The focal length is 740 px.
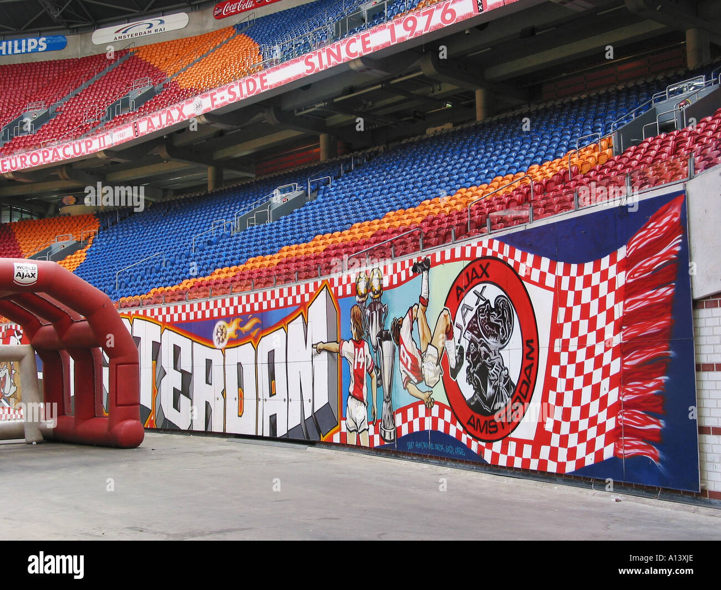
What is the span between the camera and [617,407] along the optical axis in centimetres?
942

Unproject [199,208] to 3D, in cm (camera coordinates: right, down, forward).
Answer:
(-693, -373, 3175)

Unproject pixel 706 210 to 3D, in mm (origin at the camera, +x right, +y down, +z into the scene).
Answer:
(3950, -958, 8422)

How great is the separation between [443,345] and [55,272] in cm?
779

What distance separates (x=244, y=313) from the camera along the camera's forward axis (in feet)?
59.9

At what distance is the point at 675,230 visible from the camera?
8.84 m

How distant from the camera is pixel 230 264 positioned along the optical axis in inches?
910

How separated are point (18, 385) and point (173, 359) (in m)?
6.91

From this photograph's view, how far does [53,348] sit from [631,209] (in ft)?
43.3

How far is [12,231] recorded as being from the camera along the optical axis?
124ft

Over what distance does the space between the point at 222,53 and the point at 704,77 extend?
22629 millimetres

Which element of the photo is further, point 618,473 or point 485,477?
point 485,477

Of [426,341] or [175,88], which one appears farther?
[175,88]

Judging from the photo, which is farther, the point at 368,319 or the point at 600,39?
the point at 600,39

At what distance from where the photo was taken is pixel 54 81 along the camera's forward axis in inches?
1523

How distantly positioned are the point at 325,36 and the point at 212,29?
1351cm

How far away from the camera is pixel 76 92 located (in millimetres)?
37188

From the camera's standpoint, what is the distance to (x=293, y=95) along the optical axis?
27.4 m

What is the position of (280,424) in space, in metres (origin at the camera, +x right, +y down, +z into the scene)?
(-1.85, 2.99, 17.03)

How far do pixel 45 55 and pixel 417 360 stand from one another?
117 ft

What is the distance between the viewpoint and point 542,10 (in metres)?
20.8
